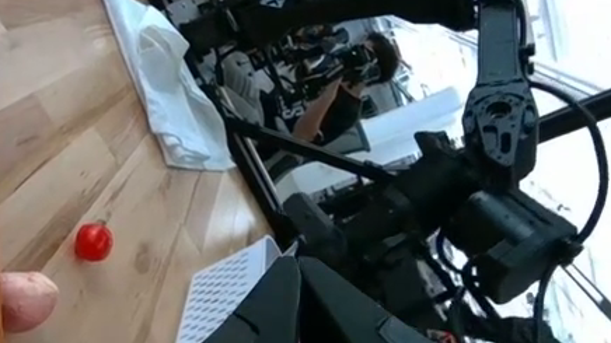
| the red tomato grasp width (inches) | 0.9 |
